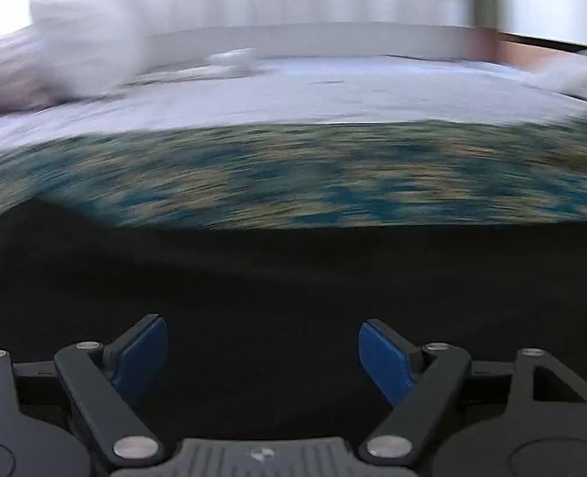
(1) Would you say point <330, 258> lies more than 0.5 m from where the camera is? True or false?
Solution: False
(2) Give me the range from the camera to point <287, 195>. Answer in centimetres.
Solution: From where the picture was taken, point <287, 195> is about 38.1 cm away.
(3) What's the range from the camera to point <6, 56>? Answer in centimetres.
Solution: The distance from the camera to point <6, 56> is 93.4 cm.
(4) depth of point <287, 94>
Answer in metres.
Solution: Point <287, 94> sits 0.870 m from the camera.
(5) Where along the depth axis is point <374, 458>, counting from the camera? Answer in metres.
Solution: Looking through the camera, point <374, 458> is about 0.057 m away.
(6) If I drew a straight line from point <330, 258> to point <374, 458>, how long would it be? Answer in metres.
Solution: The real-world distance between point <330, 258> and point <374, 458> is approximately 0.213 m.
